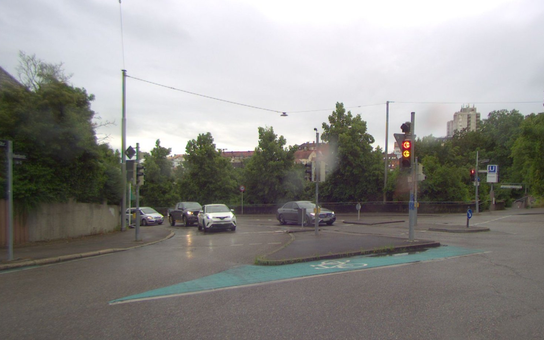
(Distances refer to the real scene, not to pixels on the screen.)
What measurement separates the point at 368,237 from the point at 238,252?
15.1 feet

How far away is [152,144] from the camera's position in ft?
167

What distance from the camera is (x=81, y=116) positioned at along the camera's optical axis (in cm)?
1403

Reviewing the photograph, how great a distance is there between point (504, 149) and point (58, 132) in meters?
81.3

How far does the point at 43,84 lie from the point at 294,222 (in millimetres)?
13903

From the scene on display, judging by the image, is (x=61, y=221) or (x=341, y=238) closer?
(x=341, y=238)

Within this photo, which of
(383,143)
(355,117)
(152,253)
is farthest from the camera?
(355,117)

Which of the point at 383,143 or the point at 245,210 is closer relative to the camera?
the point at 383,143

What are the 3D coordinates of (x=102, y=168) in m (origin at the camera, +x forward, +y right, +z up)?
(18.36, -8.23, 0.05)

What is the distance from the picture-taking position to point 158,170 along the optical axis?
168 ft

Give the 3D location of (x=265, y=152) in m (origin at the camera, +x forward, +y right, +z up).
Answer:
(40.55, -0.73, 1.80)

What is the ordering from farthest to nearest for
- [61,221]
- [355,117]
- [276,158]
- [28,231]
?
[276,158]
[355,117]
[61,221]
[28,231]

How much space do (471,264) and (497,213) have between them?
17.3 metres

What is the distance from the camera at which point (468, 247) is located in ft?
32.0

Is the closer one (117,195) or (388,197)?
(117,195)

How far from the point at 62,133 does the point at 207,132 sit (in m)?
32.4

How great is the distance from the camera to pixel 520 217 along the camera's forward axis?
19.2 metres

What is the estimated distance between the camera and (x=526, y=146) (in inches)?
1288

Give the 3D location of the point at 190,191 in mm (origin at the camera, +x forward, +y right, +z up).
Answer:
(46200, -10060, -2605)

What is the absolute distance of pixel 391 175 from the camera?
3047 centimetres

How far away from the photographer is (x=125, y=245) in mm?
12966

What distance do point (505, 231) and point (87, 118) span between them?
17.3 metres

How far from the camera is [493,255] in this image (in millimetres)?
8543
